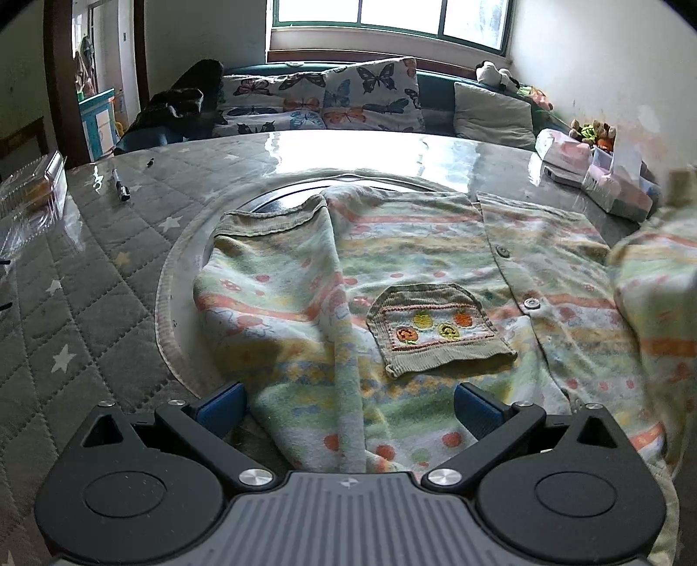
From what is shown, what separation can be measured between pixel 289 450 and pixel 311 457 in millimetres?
11

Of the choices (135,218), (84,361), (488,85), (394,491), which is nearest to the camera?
(394,491)

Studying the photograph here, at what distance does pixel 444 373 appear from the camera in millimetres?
170

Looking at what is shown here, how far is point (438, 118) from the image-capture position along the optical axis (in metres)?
1.738

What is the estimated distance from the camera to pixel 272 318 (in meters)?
0.173

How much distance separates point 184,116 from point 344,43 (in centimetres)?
159.1

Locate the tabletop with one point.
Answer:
(109, 270)

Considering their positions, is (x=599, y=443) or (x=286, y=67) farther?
(x=286, y=67)

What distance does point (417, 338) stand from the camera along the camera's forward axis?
190mm

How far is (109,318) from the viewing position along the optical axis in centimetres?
18.5

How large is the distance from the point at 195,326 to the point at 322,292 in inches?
3.33

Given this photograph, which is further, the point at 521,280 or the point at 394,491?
the point at 521,280

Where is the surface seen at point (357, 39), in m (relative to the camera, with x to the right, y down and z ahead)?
(0.054, -2.076, 1.879)

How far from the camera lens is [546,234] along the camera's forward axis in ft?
0.961

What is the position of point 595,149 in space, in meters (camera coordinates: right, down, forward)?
(1.393, -0.897, 1.282)

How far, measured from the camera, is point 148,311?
0.193m

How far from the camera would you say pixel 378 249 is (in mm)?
256

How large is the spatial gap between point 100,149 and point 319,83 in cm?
244.3

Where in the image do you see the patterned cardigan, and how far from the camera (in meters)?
(392,283), 0.225 meters
